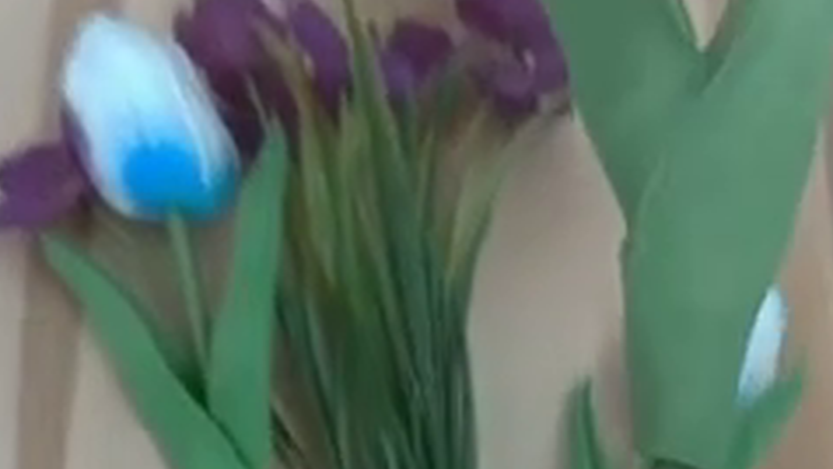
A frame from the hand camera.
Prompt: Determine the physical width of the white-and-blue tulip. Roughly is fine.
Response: 32 mm

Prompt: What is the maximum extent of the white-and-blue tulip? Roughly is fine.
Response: 50 mm

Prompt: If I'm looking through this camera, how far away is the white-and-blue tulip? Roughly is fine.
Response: 251 mm

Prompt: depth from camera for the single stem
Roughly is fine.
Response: 117 mm

